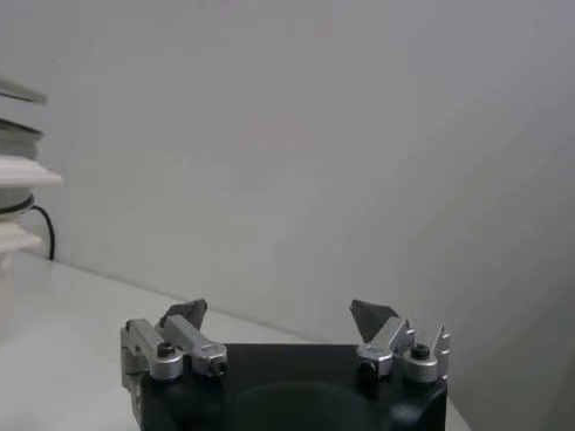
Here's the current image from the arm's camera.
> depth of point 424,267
58.9 cm.
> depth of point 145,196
61.0 cm.
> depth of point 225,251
60.9 cm.
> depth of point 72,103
60.3 cm.
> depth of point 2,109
61.1 cm.
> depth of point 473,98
56.0 cm.
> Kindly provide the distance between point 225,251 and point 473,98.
42.8 cm.
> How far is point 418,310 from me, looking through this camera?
59.7 cm.
